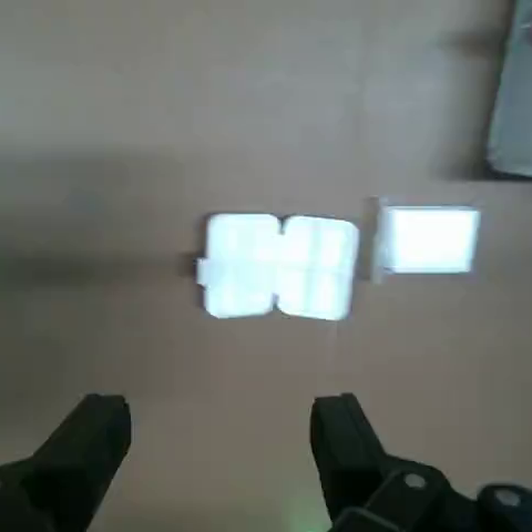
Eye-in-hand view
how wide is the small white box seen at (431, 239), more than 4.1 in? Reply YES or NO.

NO

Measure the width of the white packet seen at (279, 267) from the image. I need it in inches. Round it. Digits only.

4

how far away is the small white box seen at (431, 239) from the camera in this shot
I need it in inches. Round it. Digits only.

18

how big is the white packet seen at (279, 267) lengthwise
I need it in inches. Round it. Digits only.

7

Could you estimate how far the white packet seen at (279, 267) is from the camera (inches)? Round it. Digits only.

18

